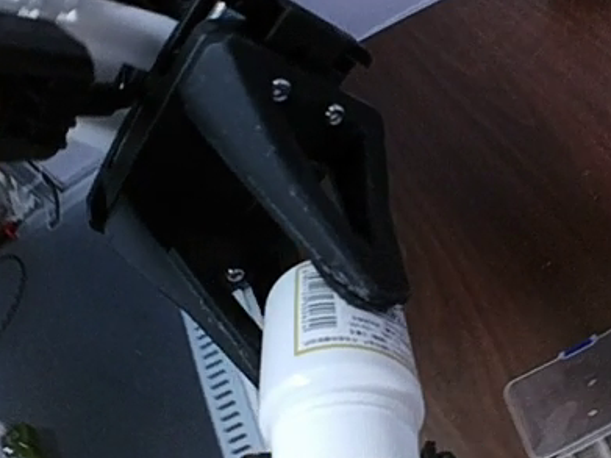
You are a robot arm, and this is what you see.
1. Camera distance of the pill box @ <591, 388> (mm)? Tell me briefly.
I'd say 352 millimeters.
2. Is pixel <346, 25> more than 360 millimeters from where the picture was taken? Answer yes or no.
yes
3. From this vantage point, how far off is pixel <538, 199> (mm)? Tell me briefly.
Around 448 millimeters.
